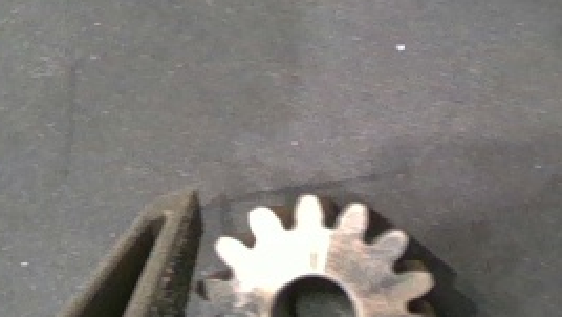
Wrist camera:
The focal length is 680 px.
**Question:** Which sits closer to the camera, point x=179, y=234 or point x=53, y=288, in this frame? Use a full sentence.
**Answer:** Point x=179, y=234 and point x=53, y=288 differ in depth, and the closer of them is point x=179, y=234.

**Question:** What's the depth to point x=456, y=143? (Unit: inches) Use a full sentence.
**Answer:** The camera is separated from point x=456, y=143 by 5 inches.

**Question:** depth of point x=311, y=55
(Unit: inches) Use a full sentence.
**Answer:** Seen from the camera, point x=311, y=55 lies at a depth of 6 inches.

